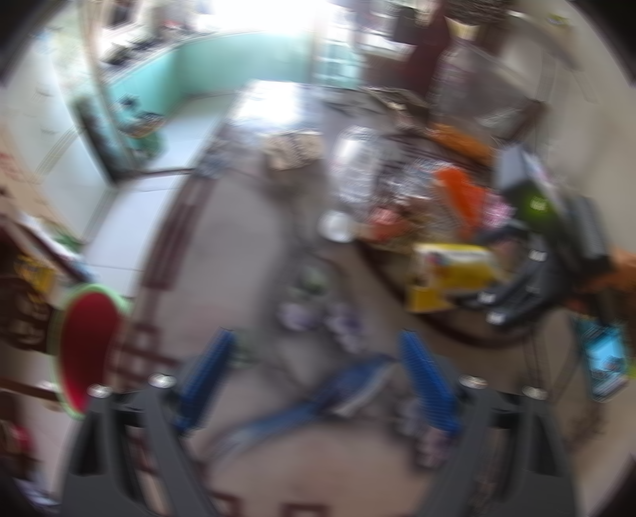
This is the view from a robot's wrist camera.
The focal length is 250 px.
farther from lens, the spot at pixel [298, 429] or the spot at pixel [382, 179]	The spot at pixel [382, 179]
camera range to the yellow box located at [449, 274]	0.22 m
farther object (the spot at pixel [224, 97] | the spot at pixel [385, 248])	The spot at pixel [224, 97]
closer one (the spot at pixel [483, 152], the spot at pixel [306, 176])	The spot at pixel [306, 176]
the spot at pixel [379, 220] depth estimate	0.23 m
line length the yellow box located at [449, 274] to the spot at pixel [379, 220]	0.09 m
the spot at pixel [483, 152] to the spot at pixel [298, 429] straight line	0.58 m
